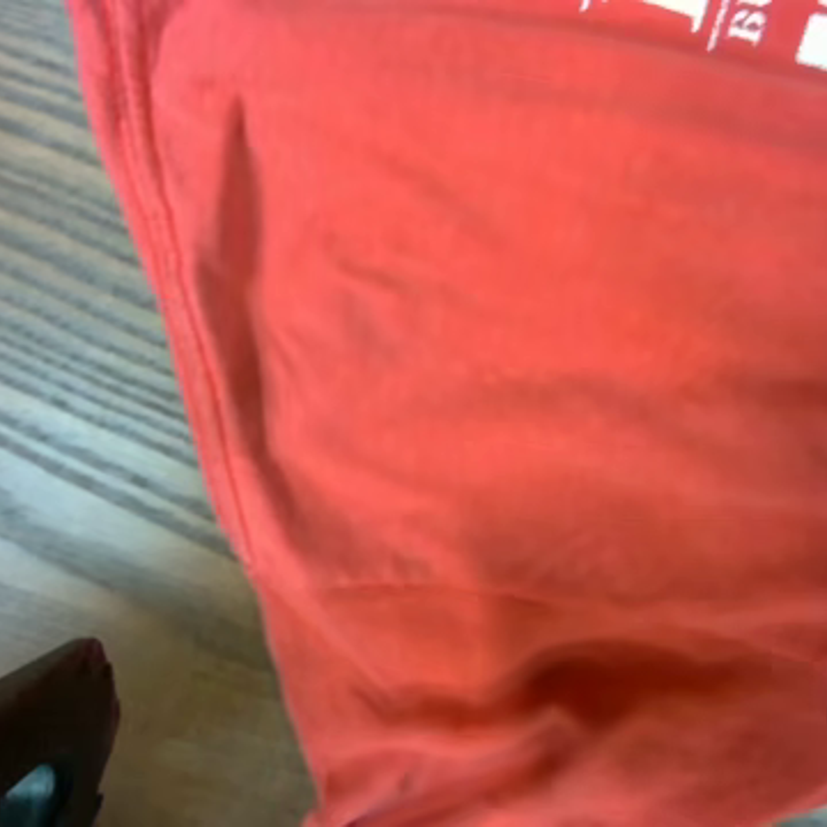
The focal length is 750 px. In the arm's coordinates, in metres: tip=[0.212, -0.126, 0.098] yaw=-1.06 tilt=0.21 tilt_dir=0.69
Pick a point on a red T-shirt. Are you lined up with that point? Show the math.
Red T-shirt: pixel (690, 295)
Going straight down, the gripper lands at: (491, 436)
Error right in the image ≈ 0.051 m
Error up in the image ≈ 0.039 m
Image right, in the arm's axes = (cos(yaw), sin(yaw)) = (cos(-1.06), sin(-1.06)) = (0.489, -0.872)
Image up, in the arm's axes = (-sin(yaw), cos(yaw)) = (0.872, 0.489)
Move = error right · image right + error up · image up = 0.051 · (0.489, -0.872) + 0.039 · (0.872, 0.489) = (0.059, -0.025) m
Target = tip + move = (0.212, -0.126) + (0.059, -0.025) = (0.271, -0.151) m
Distance to move = √(0.059² + (-0.025)²) = 0.064 m
Lined up (within 0.02 m)? 0.064 ≥ 0.02, so no
